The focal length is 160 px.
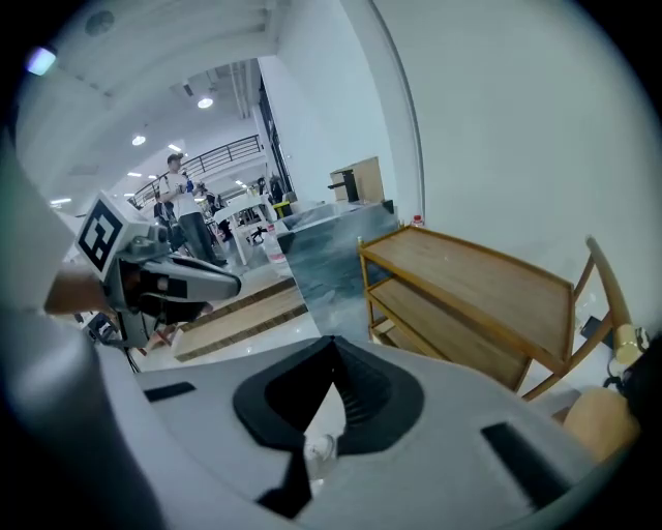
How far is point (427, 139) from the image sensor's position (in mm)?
518

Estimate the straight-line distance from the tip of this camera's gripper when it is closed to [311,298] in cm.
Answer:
56.9

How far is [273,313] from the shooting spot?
1.274 m

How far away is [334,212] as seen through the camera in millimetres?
1004

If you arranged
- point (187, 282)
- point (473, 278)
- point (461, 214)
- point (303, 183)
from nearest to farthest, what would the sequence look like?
point (187, 282), point (473, 278), point (461, 214), point (303, 183)

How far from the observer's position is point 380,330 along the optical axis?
34.12 inches

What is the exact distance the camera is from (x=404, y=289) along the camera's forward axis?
665 millimetres

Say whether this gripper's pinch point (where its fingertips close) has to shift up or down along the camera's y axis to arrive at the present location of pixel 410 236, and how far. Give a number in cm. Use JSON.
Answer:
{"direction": "up", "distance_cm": 15.0}

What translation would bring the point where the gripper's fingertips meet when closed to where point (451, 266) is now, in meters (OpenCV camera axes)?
(0.351, -0.034, 0.278)

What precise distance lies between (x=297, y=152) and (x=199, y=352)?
2465mm

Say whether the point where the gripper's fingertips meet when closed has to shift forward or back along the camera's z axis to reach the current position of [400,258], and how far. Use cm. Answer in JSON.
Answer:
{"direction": "forward", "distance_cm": 37.6}

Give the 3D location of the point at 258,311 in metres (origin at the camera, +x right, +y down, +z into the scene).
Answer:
(-0.684, 0.477, 1.342)

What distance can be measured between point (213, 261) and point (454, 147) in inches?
105.88

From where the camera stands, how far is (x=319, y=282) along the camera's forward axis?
644mm

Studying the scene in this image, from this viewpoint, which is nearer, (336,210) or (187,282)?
(187,282)

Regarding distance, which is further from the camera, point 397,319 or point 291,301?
point 291,301

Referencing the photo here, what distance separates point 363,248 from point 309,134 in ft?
4.390

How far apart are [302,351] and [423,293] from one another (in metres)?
0.683

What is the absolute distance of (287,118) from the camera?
157.2 cm

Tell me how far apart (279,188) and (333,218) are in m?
5.055

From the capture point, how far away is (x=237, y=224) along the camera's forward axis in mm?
1830

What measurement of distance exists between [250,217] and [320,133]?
4.469 feet

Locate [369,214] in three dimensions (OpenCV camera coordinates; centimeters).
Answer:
(15.8, -18.7, 62.2)

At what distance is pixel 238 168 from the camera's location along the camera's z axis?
18.324 ft

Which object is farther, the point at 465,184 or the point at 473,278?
the point at 465,184

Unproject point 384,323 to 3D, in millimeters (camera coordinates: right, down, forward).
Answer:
(310, 374, 856)

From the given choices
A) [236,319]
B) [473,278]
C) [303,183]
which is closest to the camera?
[473,278]
